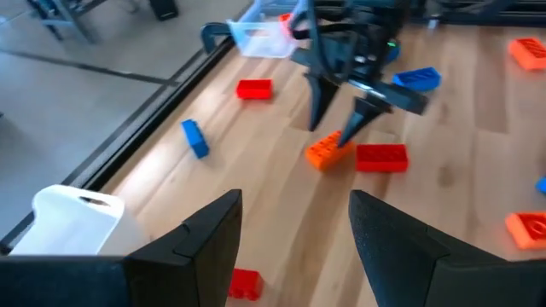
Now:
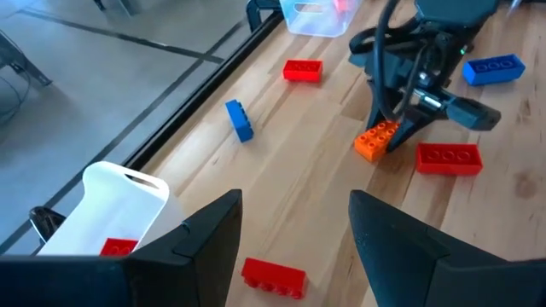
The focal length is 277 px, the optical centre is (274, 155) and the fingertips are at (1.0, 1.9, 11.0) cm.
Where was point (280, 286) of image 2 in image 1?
[235, 288]
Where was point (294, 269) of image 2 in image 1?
[247, 271]
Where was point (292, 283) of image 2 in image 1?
[245, 284]
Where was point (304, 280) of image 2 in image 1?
[257, 280]
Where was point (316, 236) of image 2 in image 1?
[269, 240]
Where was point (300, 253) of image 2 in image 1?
[255, 256]
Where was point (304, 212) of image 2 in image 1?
[258, 219]
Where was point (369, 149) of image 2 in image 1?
[318, 159]
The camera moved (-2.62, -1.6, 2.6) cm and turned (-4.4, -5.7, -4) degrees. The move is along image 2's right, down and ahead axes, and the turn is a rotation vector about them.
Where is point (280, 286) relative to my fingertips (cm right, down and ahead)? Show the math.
In image 1: (235, 288)
Lens distortion: small
Corrected for the turn = (235, 288) rotated by (4.4, 5.7, 4) degrees = (256, 260)
Parallax in y = 260 - 286 = -26 px
Pixels from centre = 260 - 155 = 105 px
Depth = (focal length * move down - pixels from centre * move ahead) / parallax = (277 * (-1.6) - 105 * 2.6) / (-26) = (-443.2 - 273) / (-26) = -716.2 / (-26) = 27.5 cm
Right of the camera = (x - centre x) * depth / focal length = (280 - 274) * 27.5 / 277 = 0.6 cm
Down from the camera = (y - centre y) * depth / focal length = (286 - 155) * 27.5 / 277 = 13.0 cm
From the fingertips = (right, down, depth) - fingertips = (0.6, 13.0, 27.5) - (1.0, 1.9, 11.0) = (-0.4, 11.1, 16.5) cm
If I closed now, would that point be between the fingertips? no
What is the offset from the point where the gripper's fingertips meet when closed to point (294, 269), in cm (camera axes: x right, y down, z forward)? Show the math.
In image 1: (247, 271)
Lens distortion: small
Corrected for the turn = (247, 271) rotated by (4.4, 5.7, 4) degrees = (268, 245)
Parallax in x = 268 - 294 = -26 px
Pixels from centre = 268 - 274 = -6 px
Depth = (focal length * move right - pixels from centre * move ahead) / parallax = (277 * (-2.62) - (-6) * 2.6) / (-26) = (-725.74 - (-15.6)) / (-26) = -710.14 / (-26) = 27.3 cm
Right of the camera = (x - centre x) * depth / focal length = (294 - 274) * 27.3 / 277 = 2.0 cm
Down from the camera = (y - centre y) * depth / focal length = (269 - 155) * 27.3 / 277 = 11.2 cm
From the fingertips = (right, down, depth) - fingertips = (2.0, 11.2, 27.3) - (1.0, 1.9, 11.0) = (1.0, 9.3, 16.3) cm
If I closed now, would that point be between the fingertips? no
